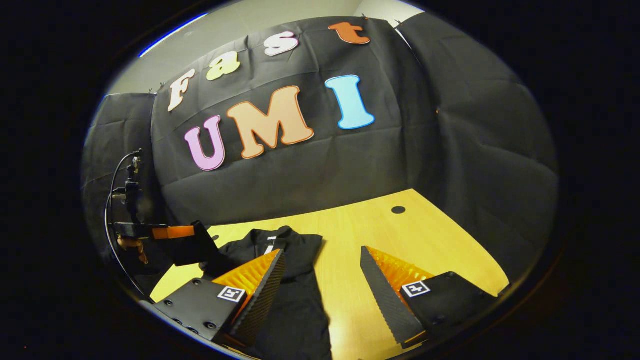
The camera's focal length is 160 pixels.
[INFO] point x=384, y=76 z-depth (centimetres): 53
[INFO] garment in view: yes
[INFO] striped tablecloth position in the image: can't see any striped tablecloth
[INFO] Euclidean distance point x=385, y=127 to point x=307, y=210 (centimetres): 58
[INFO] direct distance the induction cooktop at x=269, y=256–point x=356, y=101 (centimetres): not in this picture
